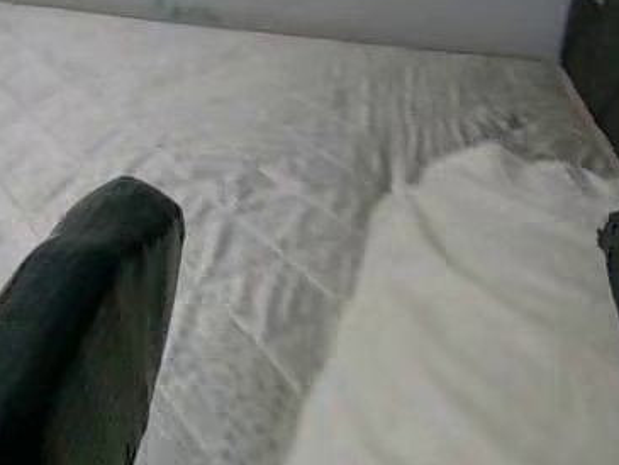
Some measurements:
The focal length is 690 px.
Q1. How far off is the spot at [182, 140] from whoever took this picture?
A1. 91.5 centimeters

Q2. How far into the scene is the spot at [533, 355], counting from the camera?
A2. 38.1 centimeters

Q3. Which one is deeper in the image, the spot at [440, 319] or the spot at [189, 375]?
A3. the spot at [189, 375]

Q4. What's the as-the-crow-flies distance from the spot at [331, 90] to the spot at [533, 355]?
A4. 76.7 centimeters

